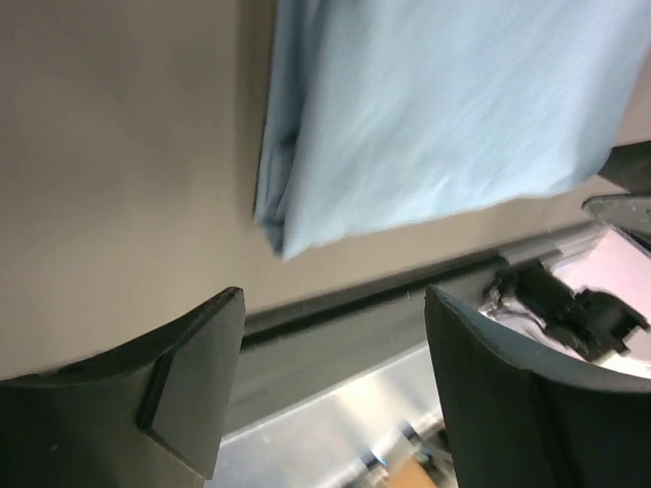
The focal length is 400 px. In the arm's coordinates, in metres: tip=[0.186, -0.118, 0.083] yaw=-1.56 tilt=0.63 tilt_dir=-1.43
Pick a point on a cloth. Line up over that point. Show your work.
Cloth: at (414, 111)
Spot straight below the gripper: (243, 194)
Gap right in the image ≈ 0.072 m
Gap up in the image ≈ 0.036 m
Image right, in the arm's axes = (cos(yaw), sin(yaw)) = (cos(-1.56), sin(-1.56)) = (0.011, -1.000)
Image up, in the arm's axes = (-sin(yaw), cos(yaw)) = (1.000, 0.011)
Move = gap right · image right + gap up · image up = 0.072 · (0.011, -1.000) + 0.036 · (1.000, 0.011) = (0.037, -0.072) m
New position = tip + move = (0.186, -0.118) + (0.037, -0.072) = (0.223, -0.190) m
Length of the move = √(0.037² + (-0.072)²) = 0.081 m
Lined up already (within 0.02 m)? 0.081 ≥ 0.02, so no
